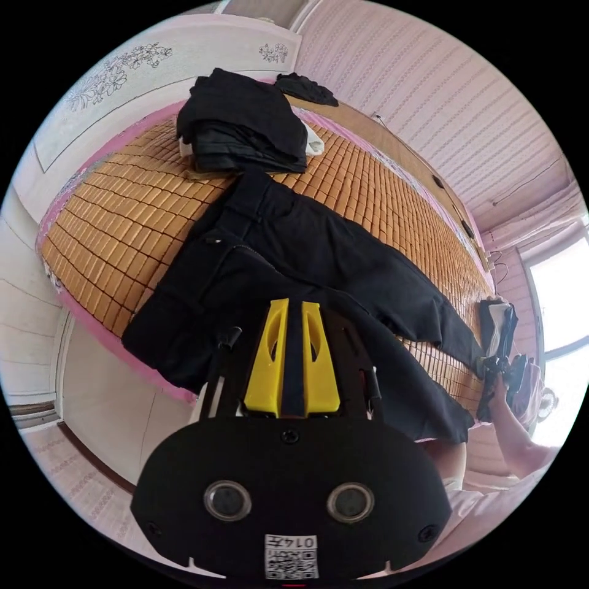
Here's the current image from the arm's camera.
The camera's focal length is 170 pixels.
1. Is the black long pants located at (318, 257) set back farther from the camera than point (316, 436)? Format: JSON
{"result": true}
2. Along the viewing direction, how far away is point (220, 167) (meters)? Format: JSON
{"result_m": 0.24}
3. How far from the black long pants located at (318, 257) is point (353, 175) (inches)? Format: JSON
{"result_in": 15}
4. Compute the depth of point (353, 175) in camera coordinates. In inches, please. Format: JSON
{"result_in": 17}
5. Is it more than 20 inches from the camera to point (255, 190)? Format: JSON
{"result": false}
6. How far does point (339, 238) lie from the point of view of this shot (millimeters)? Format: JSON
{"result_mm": 305}
